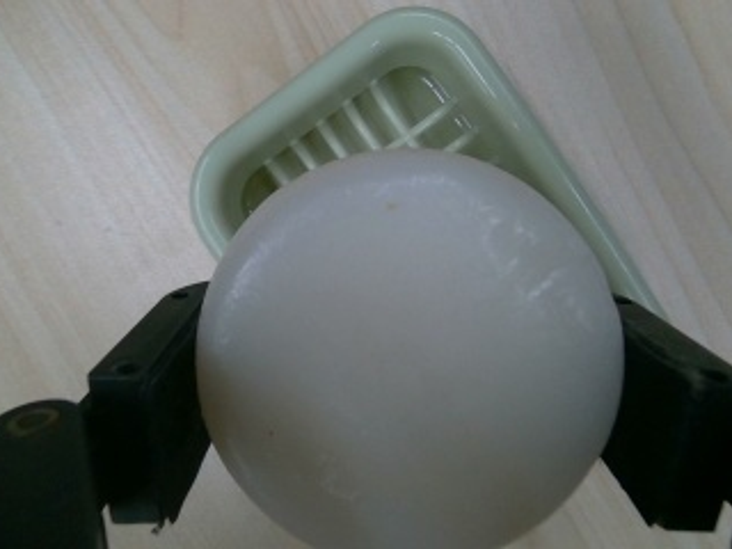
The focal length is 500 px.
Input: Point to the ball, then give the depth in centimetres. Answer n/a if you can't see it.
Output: 410,344, 7.0 cm
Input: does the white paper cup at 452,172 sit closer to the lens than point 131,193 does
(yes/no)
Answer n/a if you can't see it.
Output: n/a
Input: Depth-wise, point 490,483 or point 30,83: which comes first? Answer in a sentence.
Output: Of point 490,483 and point 30,83, the camera is closer to point 490,483.
